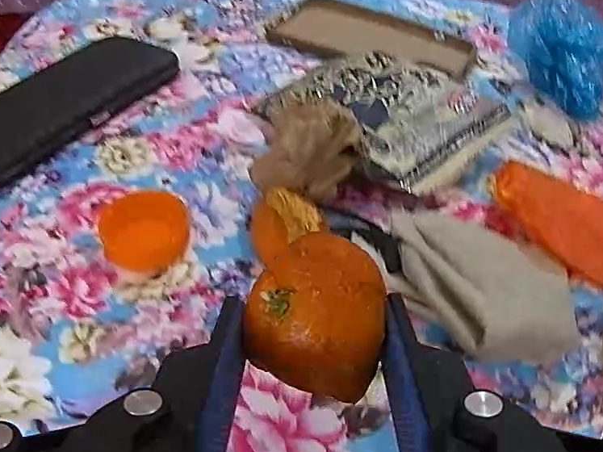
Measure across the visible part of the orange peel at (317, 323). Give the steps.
True size ≈ 3.6 cm
Edges: (286, 383), (358, 246)
Apparent size = √((358 − 286)² + (383 − 246)²) = 155 px
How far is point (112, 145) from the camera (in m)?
0.258
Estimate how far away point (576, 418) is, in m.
0.143
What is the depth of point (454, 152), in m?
0.229
